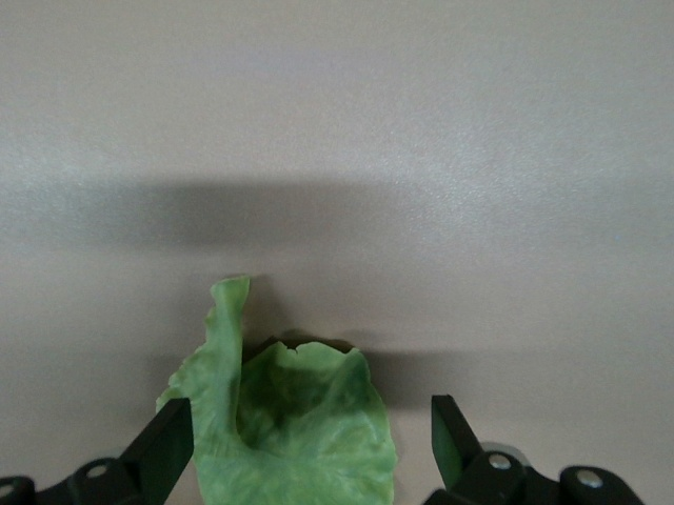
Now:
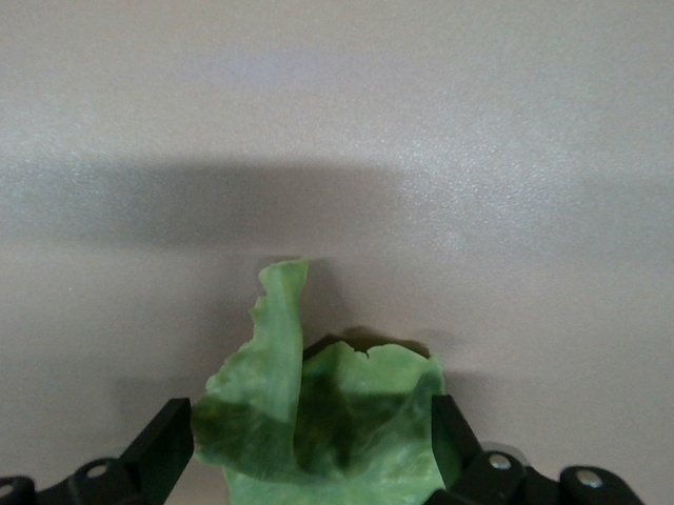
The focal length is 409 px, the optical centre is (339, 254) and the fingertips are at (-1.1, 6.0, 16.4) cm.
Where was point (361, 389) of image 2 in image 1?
[295, 379]
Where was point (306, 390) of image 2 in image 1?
[252, 382]
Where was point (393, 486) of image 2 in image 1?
[328, 461]
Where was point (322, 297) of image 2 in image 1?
[266, 305]
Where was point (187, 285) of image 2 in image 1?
[158, 291]
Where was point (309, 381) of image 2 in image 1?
[254, 375]
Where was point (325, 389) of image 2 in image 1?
[268, 381]
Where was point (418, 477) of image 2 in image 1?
[350, 453]
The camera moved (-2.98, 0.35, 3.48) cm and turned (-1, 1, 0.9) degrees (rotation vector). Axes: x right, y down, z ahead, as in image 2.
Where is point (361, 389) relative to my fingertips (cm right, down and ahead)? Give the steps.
Match in image 1: (295, 379)
Lens distortion: small
Without the rotation = (295, 379) rotated by (1, -1, -0.9) degrees = (290, 372)
Disparity in x = 290 - 361 = -71 px
Pixels from centre = 290 - 339 = -49 px
Depth = (focal length * move right - pixels from centre * move ahead) / disparity = (409 * (-2.98) - (-49) * 3.48) / (-71) = (-1218.82 - (-170.52)) / (-71) = -1048.3 / (-71) = 14.8 cm
Right of the camera = (x - centre x) * depth / focal length = (361 - 339) * 14.8 / 409 = 0.8 cm
Down from the camera = (y - centre y) * depth / focal length = (389 - 254) * 14.8 / 409 = 4.9 cm
From the fingertips = (right, down, depth) - fingertips = (0.8, 4.9, 14.8) - (-1.1, 6.0, 16.4) = (1.9, -1.1, -1.6) cm
Is that point where the fingertips would close? maybe
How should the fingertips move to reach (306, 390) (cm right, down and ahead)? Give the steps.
Match in image 1: (252, 382)
Lens distortion: small
Without the rotation = (252, 382) rotated by (1, -1, -0.9) degrees = (247, 376)
Disparity in x = 247 - 306 = -59 px
Pixels from centre = 247 - 339 = -92 px
Depth = (focal length * move right - pixels from centre * move ahead) / disparity = (409 * (-2.98) - (-92) * 3.48) / (-59) = (-1218.82 - (-320.16)) / (-59) = -898.66 / (-59) = 15.2 cm
Right of the camera = (x - centre x) * depth / focal length = (306 - 339) * 15.2 / 409 = -1.2 cm
Down from the camera = (y - centre y) * depth / focal length = (390 - 254) * 15.2 / 409 = 5.1 cm
From the fingertips = (right, down, depth) - fingertips = (-1.2, 5.1, 15.2) - (-1.1, 6.0, 16.4) = (-0.1, -0.9, -1.2) cm
Is that point where the fingertips would close? yes
